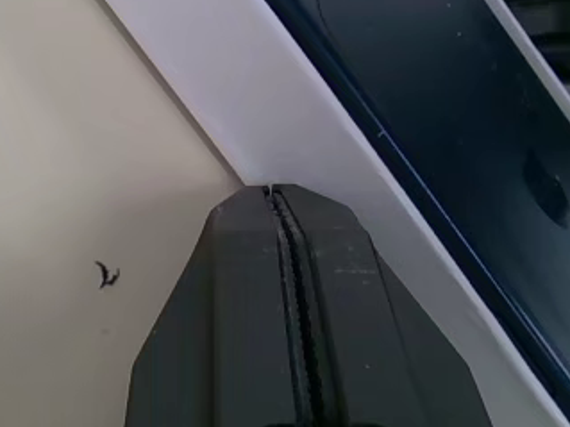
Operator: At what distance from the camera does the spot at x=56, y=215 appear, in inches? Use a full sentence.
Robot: The distance between the lens and the spot at x=56, y=215 is 3.4 in.
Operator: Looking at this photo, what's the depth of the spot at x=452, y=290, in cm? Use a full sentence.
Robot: The spot at x=452, y=290 lies at roughly 9.5 cm from the camera.
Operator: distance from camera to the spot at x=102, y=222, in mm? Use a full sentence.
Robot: The spot at x=102, y=222 appears at a camera distance of 92 mm.
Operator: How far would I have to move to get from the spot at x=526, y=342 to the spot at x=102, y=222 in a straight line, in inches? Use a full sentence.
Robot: A string stretched from the spot at x=526, y=342 to the spot at x=102, y=222 would measure 2.3 in.
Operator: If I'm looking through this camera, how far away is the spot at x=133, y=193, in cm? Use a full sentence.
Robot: The camera is separated from the spot at x=133, y=193 by 9.7 cm.
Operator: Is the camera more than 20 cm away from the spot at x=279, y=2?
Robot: Nope
